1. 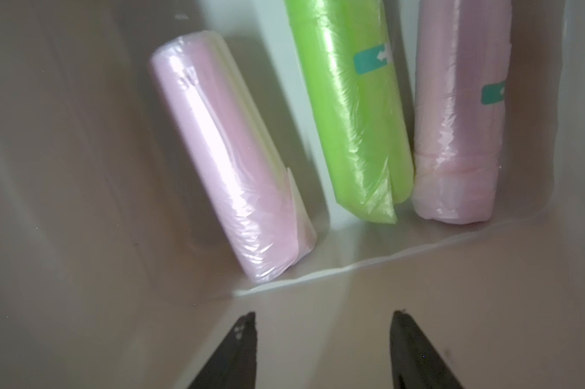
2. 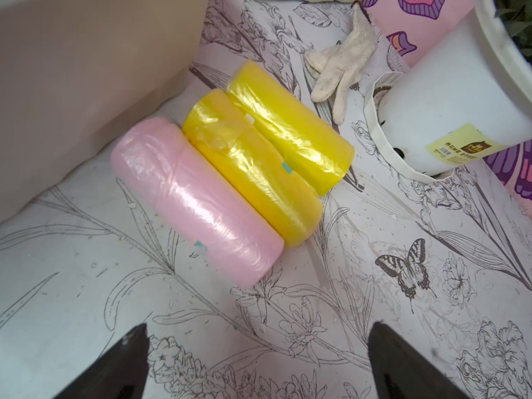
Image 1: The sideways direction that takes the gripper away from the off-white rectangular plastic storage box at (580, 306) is left.
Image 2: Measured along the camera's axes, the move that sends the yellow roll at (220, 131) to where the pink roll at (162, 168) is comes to 4cm to the left, 3cm down and 2cm back.
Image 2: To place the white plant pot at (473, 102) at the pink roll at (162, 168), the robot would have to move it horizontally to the left in the image.
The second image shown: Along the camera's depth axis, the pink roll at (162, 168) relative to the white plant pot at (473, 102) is closer.
